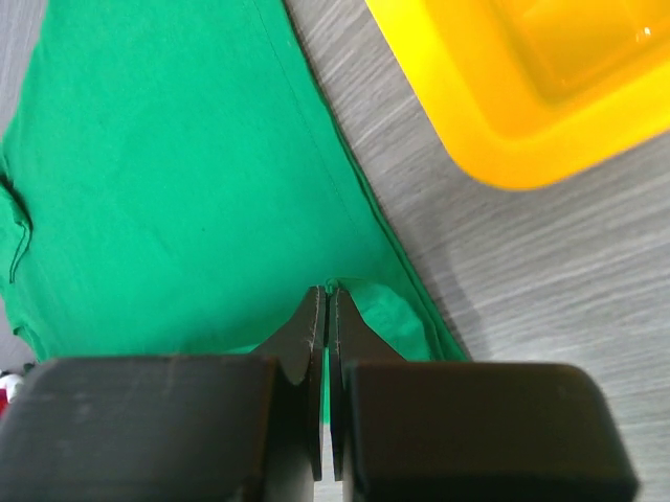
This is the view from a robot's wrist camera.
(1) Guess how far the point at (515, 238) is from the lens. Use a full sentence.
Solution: The picture puts the point at (515, 238) at a depth of 160 mm.
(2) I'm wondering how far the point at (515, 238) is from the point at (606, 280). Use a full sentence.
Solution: The point at (515, 238) lies at a distance from the point at (606, 280) of about 34 mm.
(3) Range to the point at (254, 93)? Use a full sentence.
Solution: In this image, the depth of the point at (254, 93) is roughly 207 mm.
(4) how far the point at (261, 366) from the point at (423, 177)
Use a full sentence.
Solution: The distance from the point at (261, 366) to the point at (423, 177) is 148 mm.
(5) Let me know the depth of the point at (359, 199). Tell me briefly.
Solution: The depth of the point at (359, 199) is 191 mm.
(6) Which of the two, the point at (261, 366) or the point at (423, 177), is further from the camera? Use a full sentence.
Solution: Comparing the point at (261, 366) with the point at (423, 177), the object at greater depth is the point at (423, 177).
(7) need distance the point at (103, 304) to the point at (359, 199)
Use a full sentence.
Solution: The distance of the point at (103, 304) from the point at (359, 199) is about 313 mm.
